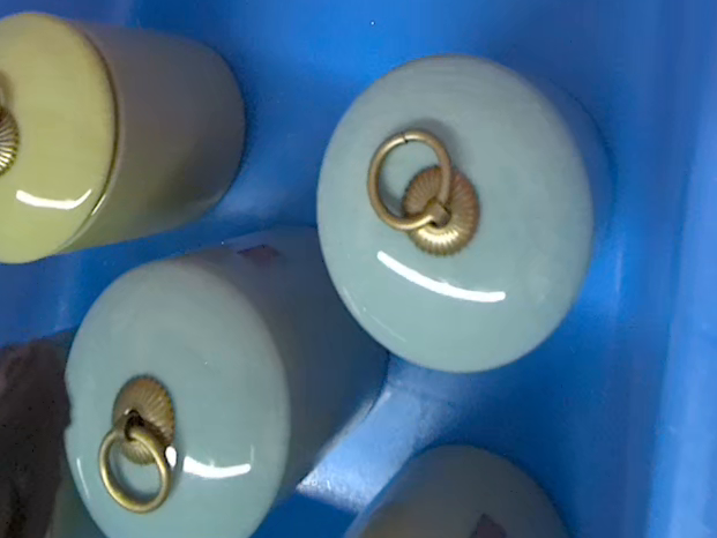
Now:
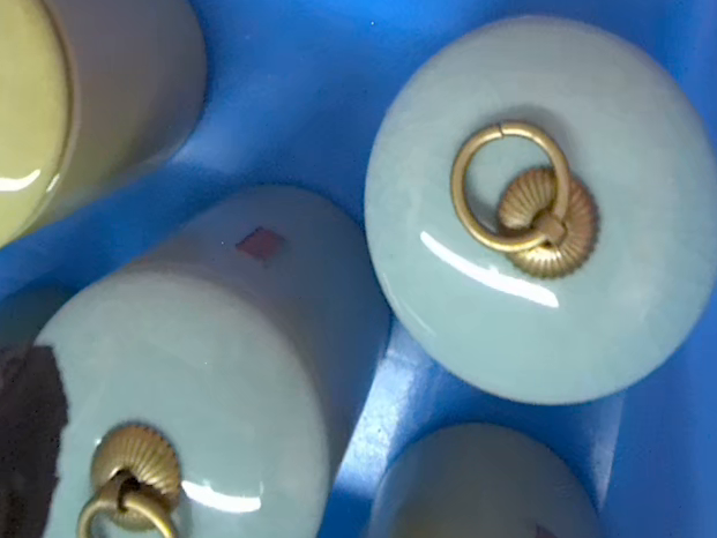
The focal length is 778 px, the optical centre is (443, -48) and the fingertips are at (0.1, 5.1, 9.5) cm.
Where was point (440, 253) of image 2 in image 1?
[363, 237]
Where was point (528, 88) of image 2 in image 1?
[426, 105]
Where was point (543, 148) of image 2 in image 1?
[434, 150]
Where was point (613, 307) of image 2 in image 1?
[493, 280]
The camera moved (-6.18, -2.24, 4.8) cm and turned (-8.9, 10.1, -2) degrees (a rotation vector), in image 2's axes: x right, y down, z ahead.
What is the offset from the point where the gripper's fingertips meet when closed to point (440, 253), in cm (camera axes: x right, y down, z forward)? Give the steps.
Same point in image 1: (363, 237)
Lens distortion: small
Corrected for the turn = (363, 237) rotated by (8.9, -10.1, 2) degrees = (219, 108)
Parallax in x = 219 - 440 = -221 px
Pixels from centre = 219 - 443 = -224 px
Depth = (focal length * move right - pixels from centre * move ahead) / parallax = (778 * (-6.18) - (-224) * 4.8) / (-221) = (-4808.04 - (-1075.2)) / (-221) = -3732.84 / (-221) = 16.9 cm
Right of the camera: about -0.1 cm
Down from the camera: about 6.1 cm
Offset = (right, down, depth) - fingertips = (-0.1, 6.1, 16.9) - (0.1, 5.1, 9.5) = (-0.2, 1.0, 7.4) cm
Between the fingers? no
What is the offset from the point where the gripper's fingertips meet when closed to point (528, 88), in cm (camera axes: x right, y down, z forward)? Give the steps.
Same point in image 1: (426, 105)
Lens distortion: small
Corrected for the turn = (426, 105) rotated by (8.9, -10.1, 2) degrees = (285, -19)
Parallax in x = 285 - 528 = -243 px
Pixels from centre = 285 - 443 = -158 px
Depth = (focal length * move right - pixels from centre * move ahead) / parallax = (778 * (-6.18) - (-158) * 4.8) / (-243) = (-4808.04 - (-758.4)) / (-243) = -4049.64 / (-243) = 16.7 cm
Right of the camera: about 1.8 cm
Down from the camera: about 2.7 cm
Offset = (right, down, depth) - fingertips = (1.8, 2.7, 16.7) - (0.1, 5.1, 9.5) = (1.7, -2.4, 7.2) cm
Between the fingers? no
